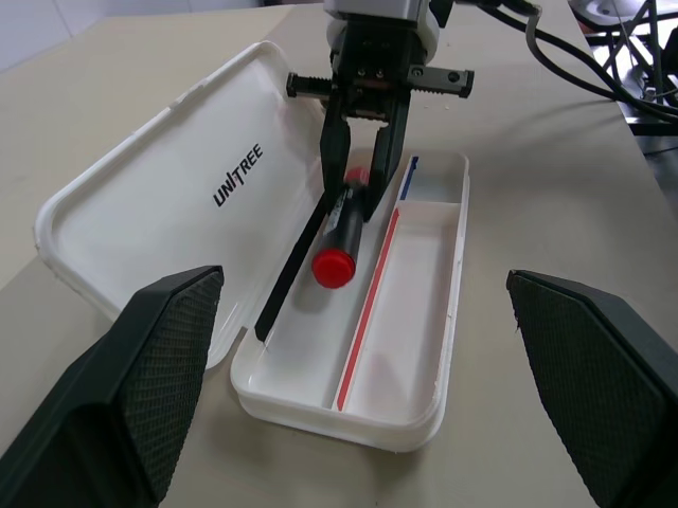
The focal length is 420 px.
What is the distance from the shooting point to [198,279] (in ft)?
0.30

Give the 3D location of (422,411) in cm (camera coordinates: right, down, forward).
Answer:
(3.4, 6.4, 17.0)

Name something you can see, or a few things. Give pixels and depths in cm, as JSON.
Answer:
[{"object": "red marker", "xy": [341, 237], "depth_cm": 20.8}]

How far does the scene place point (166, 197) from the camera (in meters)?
0.18

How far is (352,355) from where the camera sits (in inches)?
7.38

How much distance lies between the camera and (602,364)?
0.07 metres

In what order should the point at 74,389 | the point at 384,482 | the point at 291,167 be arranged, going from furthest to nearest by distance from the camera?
the point at 291,167 > the point at 384,482 > the point at 74,389

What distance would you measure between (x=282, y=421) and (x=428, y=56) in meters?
0.22

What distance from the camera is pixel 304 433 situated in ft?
0.56

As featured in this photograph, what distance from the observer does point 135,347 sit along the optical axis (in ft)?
0.21

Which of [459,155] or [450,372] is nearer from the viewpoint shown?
[450,372]

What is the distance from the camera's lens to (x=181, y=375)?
0.07m

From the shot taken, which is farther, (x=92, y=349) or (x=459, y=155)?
(x=459, y=155)

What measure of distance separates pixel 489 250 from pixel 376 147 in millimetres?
86

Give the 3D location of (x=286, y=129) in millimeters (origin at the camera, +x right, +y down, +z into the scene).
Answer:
(-31, -77, 254)

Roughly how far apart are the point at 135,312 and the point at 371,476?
121mm

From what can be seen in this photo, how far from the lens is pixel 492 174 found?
28.8 cm

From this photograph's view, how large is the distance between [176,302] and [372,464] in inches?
4.63
